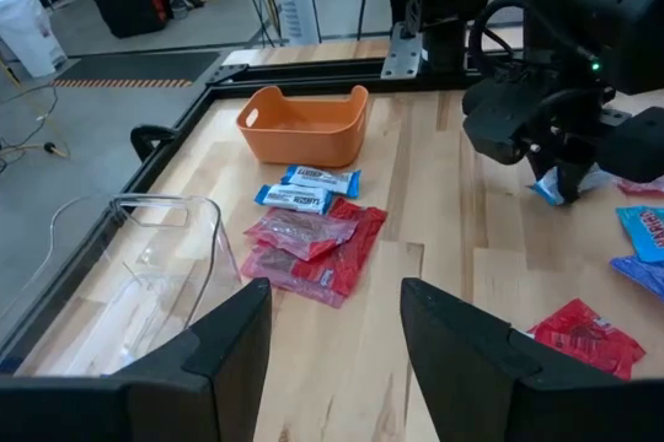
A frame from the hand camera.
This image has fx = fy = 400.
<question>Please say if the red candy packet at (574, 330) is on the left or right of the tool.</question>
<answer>Right</answer>
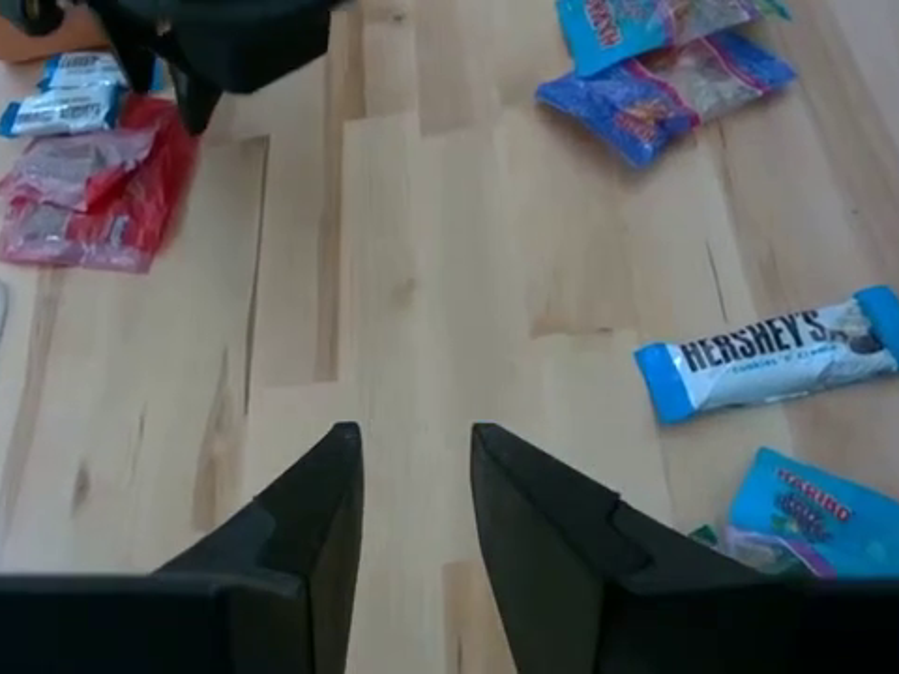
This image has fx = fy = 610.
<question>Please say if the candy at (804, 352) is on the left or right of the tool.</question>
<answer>Right</answer>
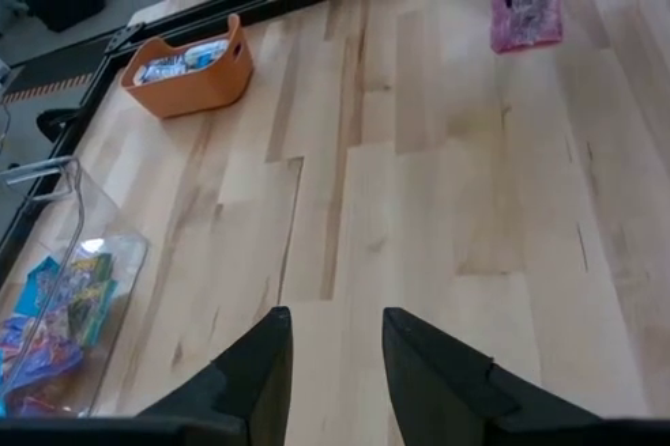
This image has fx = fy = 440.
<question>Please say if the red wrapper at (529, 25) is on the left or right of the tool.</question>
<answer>Right</answer>
